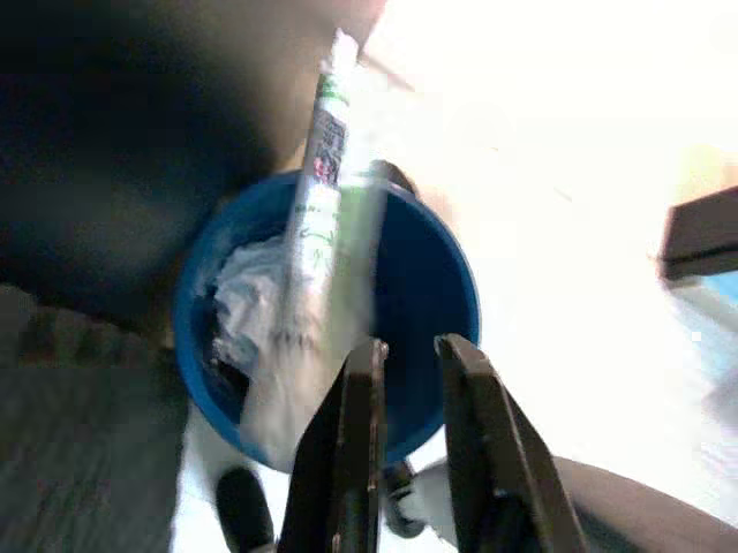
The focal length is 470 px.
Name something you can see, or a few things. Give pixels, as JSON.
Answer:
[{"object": "long wrapper", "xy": [321, 195]}, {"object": "blue bin", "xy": [432, 311]}]

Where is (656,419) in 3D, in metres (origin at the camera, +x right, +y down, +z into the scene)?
(0.515, 0.263, 0.847)

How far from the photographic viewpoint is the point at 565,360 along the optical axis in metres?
0.81

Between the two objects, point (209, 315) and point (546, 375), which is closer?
point (209, 315)

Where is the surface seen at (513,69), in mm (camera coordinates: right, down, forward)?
(284, -414, 941)

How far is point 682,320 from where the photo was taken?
0.92 meters

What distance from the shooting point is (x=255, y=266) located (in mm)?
523

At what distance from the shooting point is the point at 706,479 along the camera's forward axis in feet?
2.79

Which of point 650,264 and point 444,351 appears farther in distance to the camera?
point 650,264

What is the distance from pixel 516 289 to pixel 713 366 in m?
0.46

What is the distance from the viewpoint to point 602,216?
0.92 m

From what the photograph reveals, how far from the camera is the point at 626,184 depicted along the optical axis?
37.65 inches

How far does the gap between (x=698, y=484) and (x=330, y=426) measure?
1028 millimetres

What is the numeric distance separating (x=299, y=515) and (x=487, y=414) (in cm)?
3.4

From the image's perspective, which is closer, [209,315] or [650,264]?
[209,315]

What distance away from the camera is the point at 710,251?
0.90 metres

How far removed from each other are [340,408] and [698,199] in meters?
1.16

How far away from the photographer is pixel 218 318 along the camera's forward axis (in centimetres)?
50.4
